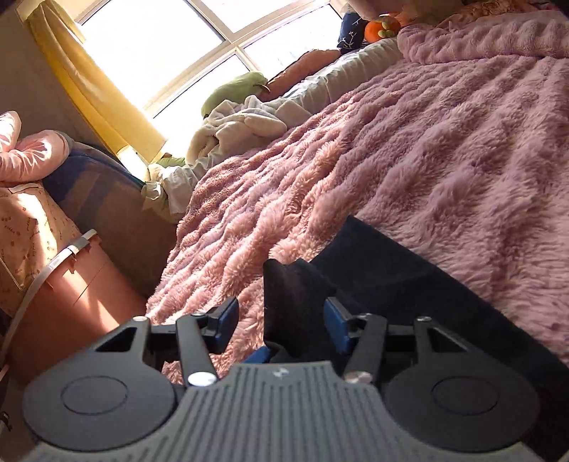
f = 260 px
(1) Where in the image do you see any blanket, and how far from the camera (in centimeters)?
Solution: (445, 142), 23.5 centimeters
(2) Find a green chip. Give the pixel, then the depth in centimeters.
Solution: Not in view.
